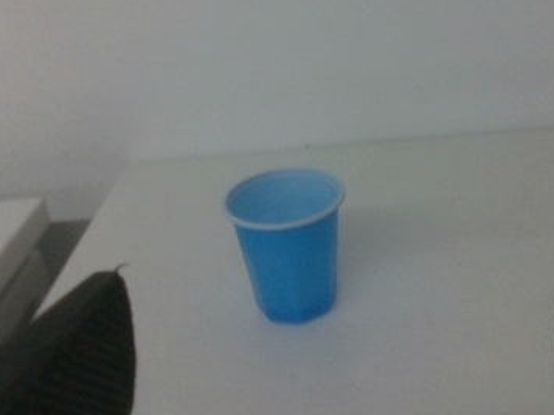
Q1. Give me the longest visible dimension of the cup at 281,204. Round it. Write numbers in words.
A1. Nine centimetres.

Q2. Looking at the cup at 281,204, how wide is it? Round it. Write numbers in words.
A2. Five centimetres.

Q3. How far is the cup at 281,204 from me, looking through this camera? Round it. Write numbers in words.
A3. Forty-three centimetres.

